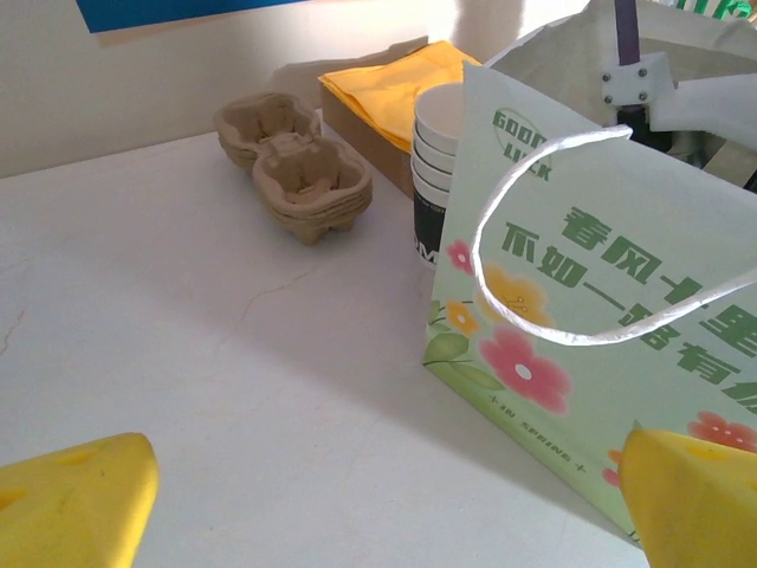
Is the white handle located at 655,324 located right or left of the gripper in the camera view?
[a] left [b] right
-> b
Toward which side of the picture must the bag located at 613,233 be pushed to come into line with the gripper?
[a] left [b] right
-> a
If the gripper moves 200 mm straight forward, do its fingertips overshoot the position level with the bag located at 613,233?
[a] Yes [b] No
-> a
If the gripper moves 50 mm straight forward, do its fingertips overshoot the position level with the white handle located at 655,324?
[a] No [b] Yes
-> a
